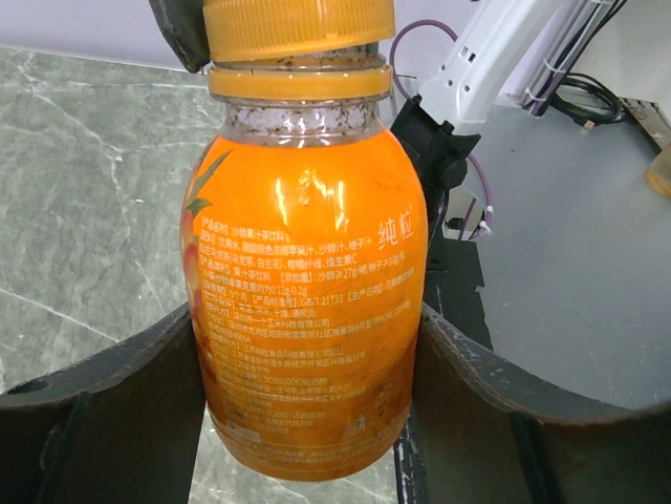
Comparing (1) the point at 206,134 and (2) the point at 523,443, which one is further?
(1) the point at 206,134

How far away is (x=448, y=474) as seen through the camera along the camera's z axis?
0.329 ft

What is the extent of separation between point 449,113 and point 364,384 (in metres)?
0.38

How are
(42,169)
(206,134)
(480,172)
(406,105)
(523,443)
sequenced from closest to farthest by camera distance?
(523,443) → (406,105) → (42,169) → (206,134) → (480,172)

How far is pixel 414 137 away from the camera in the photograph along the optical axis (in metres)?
0.47

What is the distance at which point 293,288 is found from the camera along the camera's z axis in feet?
0.30

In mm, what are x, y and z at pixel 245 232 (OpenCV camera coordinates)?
(-18, -4, 90)

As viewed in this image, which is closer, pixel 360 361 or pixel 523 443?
pixel 523 443

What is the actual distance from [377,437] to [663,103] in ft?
3.58

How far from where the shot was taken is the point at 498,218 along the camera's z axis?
60.6 cm

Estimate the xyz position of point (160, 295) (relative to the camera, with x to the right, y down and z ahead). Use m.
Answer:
(-0.178, 0.044, 0.459)

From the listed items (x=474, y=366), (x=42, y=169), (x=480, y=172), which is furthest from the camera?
(x=480, y=172)

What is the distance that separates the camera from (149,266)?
47.7 centimetres

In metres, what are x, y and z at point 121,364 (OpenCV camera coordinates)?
(-0.042, 0.022, 0.088)

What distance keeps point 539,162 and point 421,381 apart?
662mm

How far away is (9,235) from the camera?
1.540 ft

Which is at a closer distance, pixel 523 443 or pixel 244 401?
pixel 523 443

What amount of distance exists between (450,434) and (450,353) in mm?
17

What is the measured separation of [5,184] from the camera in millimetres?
506

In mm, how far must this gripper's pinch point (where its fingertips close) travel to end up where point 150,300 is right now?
356

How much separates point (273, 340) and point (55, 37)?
794 mm

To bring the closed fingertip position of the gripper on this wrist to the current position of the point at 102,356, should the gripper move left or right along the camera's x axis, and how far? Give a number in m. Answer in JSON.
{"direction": "left", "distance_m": 0.042}

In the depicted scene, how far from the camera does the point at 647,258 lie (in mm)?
615

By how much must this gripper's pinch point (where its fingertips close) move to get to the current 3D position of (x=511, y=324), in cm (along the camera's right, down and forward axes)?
(20.5, 6.4, 36.0)

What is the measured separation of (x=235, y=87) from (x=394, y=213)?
0.04 metres

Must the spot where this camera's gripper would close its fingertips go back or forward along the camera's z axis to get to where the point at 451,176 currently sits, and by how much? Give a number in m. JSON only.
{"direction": "forward", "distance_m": 0.328}

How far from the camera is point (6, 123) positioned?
1.831 feet
